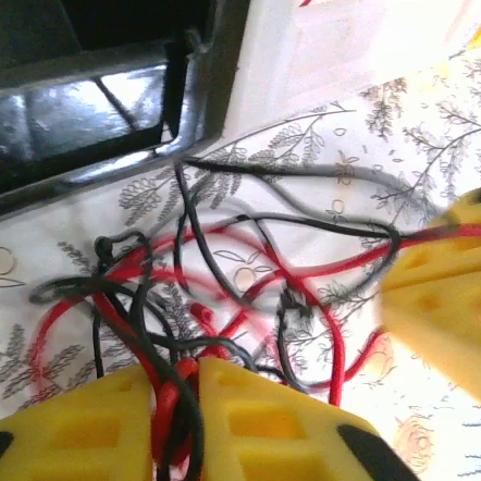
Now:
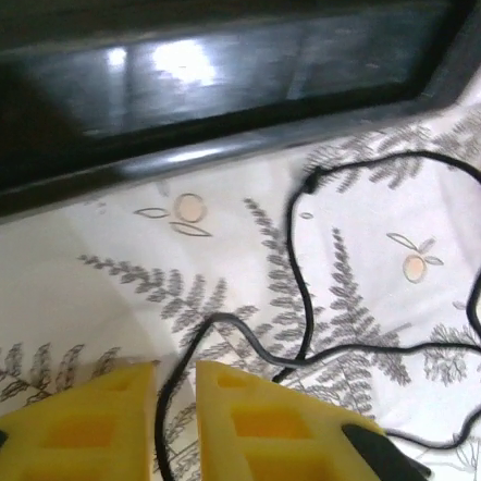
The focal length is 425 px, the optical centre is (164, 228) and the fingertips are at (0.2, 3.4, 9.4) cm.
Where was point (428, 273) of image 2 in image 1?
[258, 280]
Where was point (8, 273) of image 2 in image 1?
out of view
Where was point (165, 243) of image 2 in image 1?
out of view
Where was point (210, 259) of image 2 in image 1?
[27, 307]
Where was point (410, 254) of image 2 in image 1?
[240, 266]
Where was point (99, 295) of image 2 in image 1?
out of view
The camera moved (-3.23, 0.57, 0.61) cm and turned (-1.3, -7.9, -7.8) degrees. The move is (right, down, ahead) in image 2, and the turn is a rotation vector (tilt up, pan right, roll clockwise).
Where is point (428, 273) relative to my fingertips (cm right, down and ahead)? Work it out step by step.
In image 1: (258, 280)
Lens distortion: small
Corrected for the turn = (258, 280) rotated by (1.3, 7.9, 7.8) degrees = (314, 289)
Shift in x = 314 - 428 = -114 px
Pixels from centre = 314 - 164 = 150 px
Depth = (focal length * move right - pixels from centre * move ahead) / shift = (425 * (-3.23) - 150 * 0.61) / (-114) = (-1372.75 - 91.5) / (-114) = -1464.25 / (-114) = 12.8 cm
Right of the camera = (x - centre x) * depth / focal length = (428 - 164) * 12.8 / 425 = 8.0 cm
Down from the camera = (y - centre y) * depth / focal length = (273 - 228) * 12.8 / 425 = 1.4 cm
From the fingertips = (right, down, depth) - fingertips = (8.0, 1.4, 12.8) - (0.2, 3.4, 9.4) = (7.8, -2.0, 3.4) cm
If I closed now, would that point be between the fingertips? no
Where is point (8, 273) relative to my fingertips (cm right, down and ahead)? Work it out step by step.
In image 1: out of view, so can't triangulate
Depth by eye ≈ 8.7 cm
Right of the camera = (x - centre x) * depth / focal length = (8 - 164) * 8.7 / 425 = -3.2 cm
Down from the camera = (y - centre y) * depth / focal length = (273 - 228) * 8.7 / 425 = 0.9 cm
From the fingertips = (right, down, depth) - fingertips = (-3.2, 0.9, 8.7) - (0.2, 3.4, 9.4) = (-3.4, -2.5, -0.7) cm
If I closed now, would that point be between the fingertips? no
